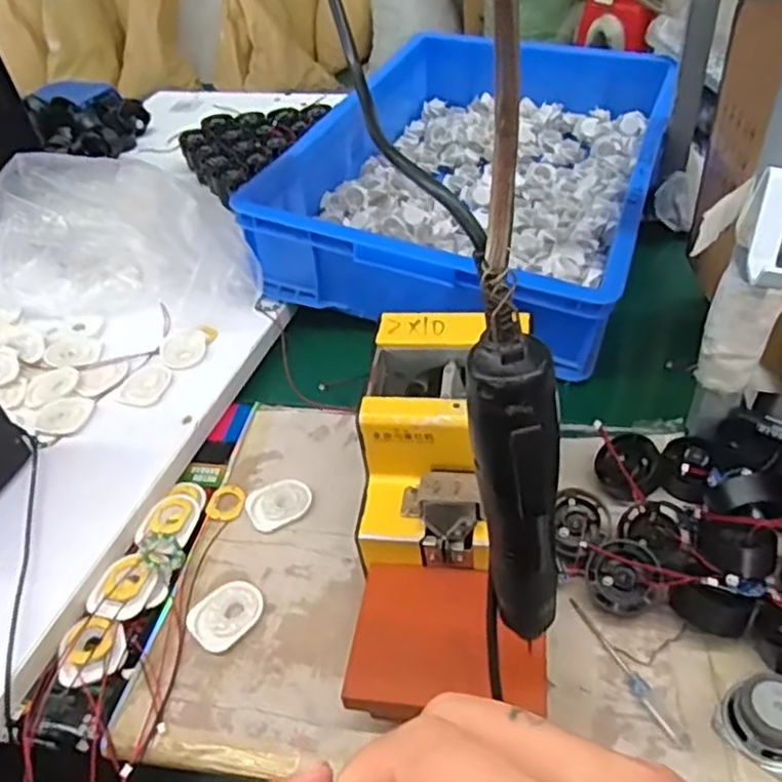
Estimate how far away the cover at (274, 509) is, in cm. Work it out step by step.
Edge pixels: (248, 518), (311, 489)
Physical size ~ 6.2 cm
Size in the image = sqrt((311 - 248)**2 + (518 - 489)**2) = 69 px
Focal length ~ 690 px
Distance from the camera = focal length * physical size / size in the image = 690 * 6.2 / 69 = 62.0 cm
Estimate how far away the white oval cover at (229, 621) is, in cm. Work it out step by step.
Edge pixels: (196, 641), (257, 587)
Physical size ~ 6.5 cm
Size in the image = sqrt((257 - 196)**2 + (641 - 587)**2) = 81 px
Distance from the camera = focal length * physical size / size in the image = 690 * 6.5 / 81 = 55.4 cm
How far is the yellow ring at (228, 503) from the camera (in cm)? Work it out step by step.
Edge pixels: (206, 504), (244, 504)
Physical size ~ 3.5 cm
Size in the image = 244 - 206 = 38 px
Distance from the camera = focal length * physical size / size in the image = 690 * 3.5 / 38 = 63.6 cm
